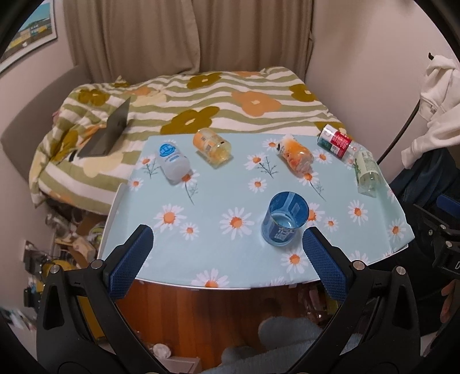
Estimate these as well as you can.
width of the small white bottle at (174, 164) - 5.5 centimetres
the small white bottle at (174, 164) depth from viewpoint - 35.8 centimetres
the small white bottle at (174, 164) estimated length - 8.6 centimetres
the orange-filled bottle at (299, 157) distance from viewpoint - 37.0 centimetres
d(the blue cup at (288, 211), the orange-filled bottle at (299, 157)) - 12.9 centimetres
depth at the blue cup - 31.1 centimetres
